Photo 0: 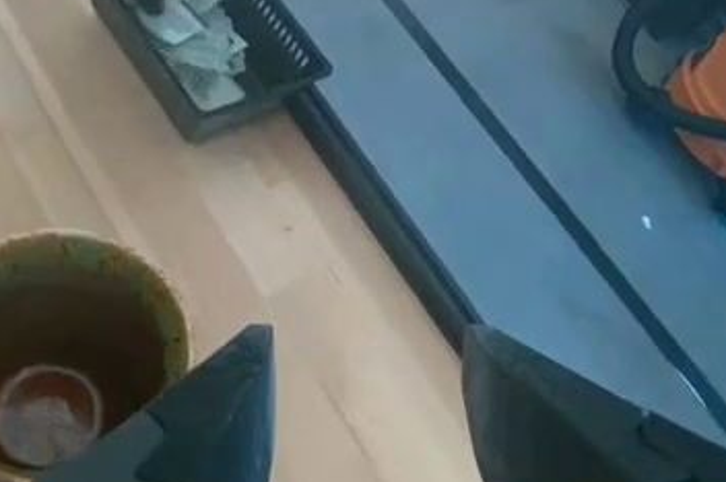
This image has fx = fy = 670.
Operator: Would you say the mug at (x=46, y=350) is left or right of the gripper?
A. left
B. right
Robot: A
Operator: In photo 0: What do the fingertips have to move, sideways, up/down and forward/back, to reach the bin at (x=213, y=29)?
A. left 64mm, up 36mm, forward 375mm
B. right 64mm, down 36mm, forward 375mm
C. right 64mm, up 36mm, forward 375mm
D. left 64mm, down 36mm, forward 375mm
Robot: A
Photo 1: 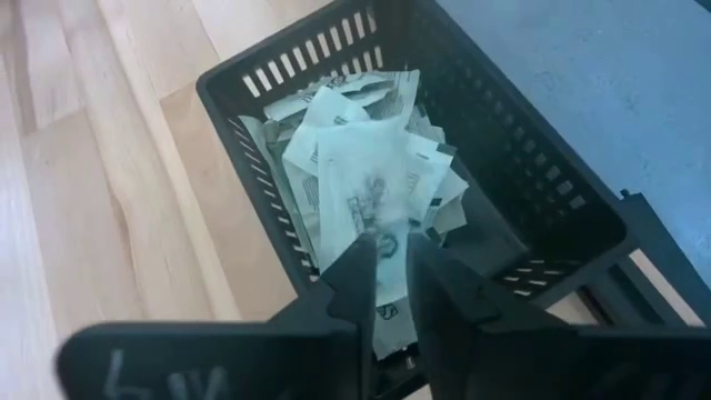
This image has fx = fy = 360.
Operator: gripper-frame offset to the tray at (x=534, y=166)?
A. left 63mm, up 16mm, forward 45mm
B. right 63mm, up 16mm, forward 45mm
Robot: B
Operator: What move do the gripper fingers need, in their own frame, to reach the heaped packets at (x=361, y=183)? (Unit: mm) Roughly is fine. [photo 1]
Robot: left 8mm, up 13mm, forward 30mm
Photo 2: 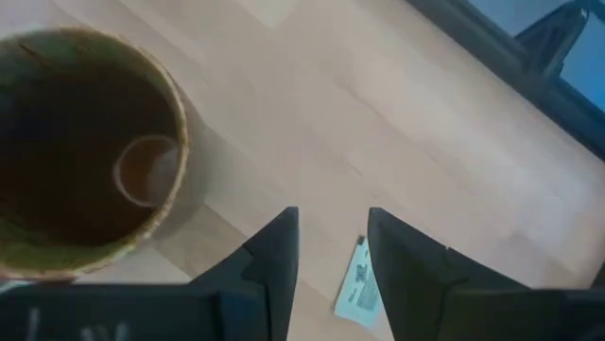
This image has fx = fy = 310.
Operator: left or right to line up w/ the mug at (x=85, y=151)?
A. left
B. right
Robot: A
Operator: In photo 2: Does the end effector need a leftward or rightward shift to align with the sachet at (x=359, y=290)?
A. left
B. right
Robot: B
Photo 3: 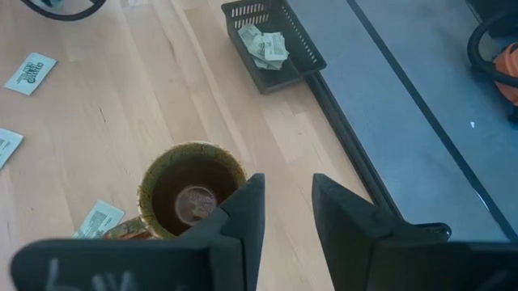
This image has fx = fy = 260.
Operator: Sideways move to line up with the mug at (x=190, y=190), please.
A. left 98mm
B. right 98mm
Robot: A
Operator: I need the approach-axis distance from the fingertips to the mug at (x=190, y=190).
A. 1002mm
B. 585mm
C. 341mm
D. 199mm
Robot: D
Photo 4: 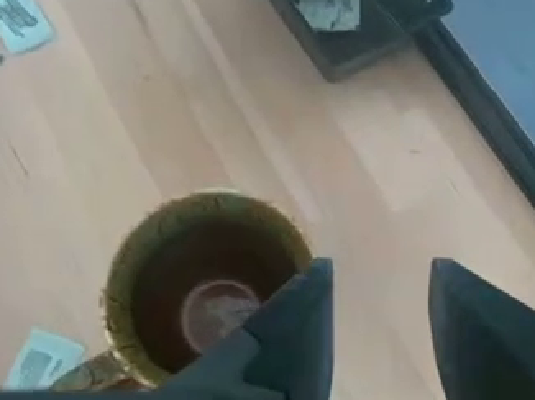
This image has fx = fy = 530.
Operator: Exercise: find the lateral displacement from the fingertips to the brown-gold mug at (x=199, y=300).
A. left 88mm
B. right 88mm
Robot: A
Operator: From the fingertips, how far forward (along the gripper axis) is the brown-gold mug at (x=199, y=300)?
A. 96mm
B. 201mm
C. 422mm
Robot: B
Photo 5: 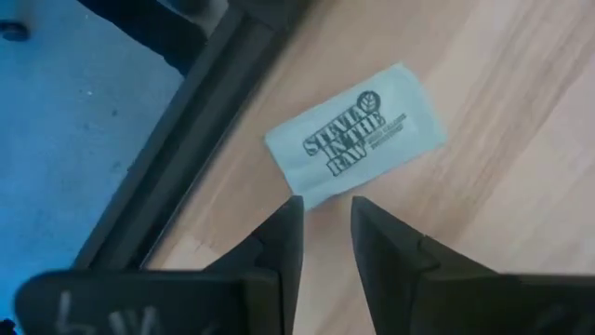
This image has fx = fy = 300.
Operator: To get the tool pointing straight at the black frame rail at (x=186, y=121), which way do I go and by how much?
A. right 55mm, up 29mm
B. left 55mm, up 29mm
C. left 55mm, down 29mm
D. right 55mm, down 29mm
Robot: B
